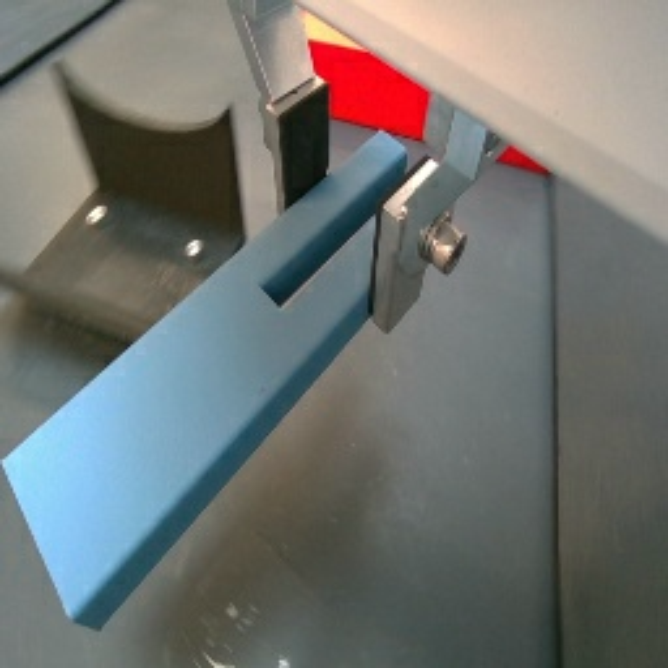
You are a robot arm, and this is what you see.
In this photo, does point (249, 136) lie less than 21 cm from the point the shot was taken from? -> No
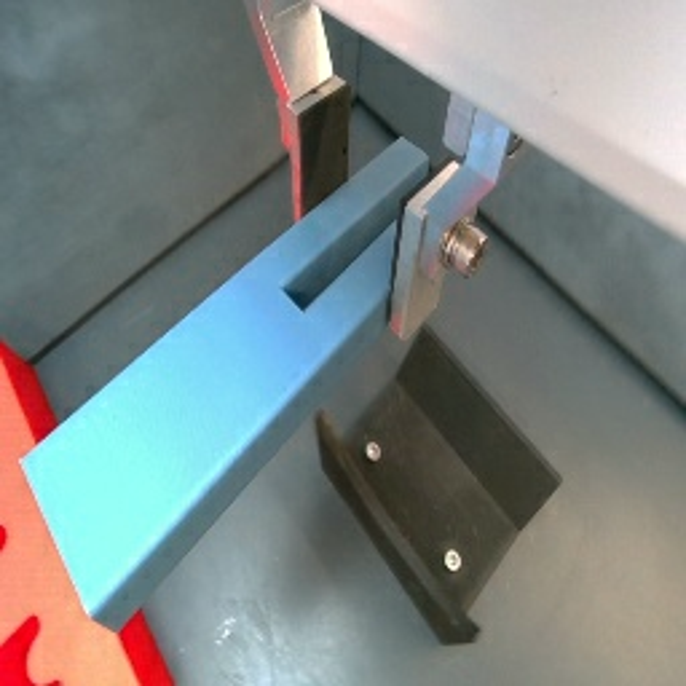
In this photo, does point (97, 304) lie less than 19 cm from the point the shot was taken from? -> No
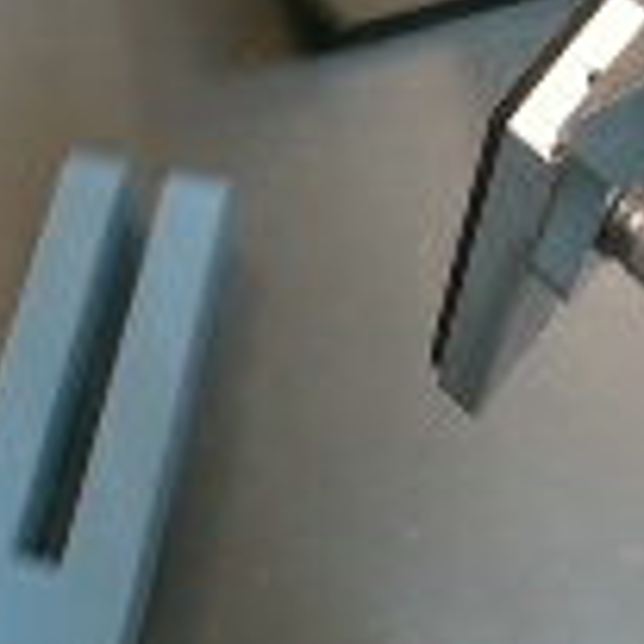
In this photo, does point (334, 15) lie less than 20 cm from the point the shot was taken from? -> No
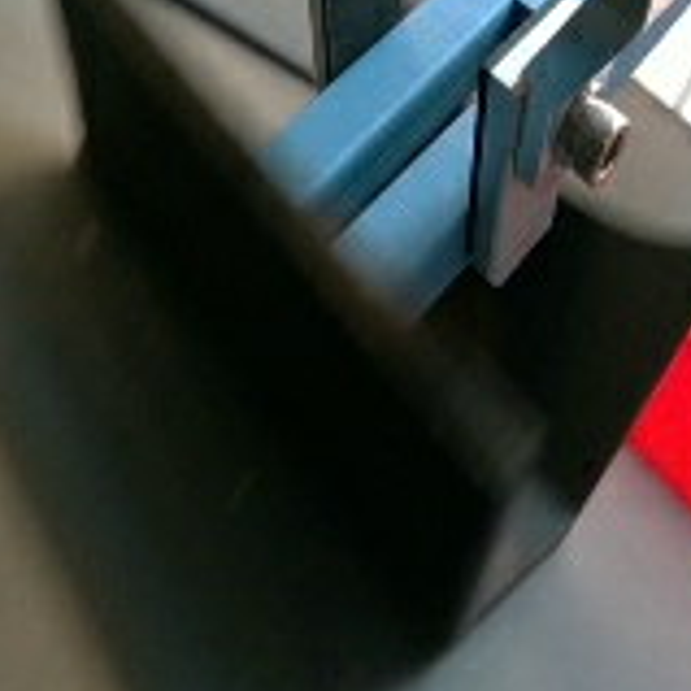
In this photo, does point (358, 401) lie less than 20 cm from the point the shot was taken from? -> Yes
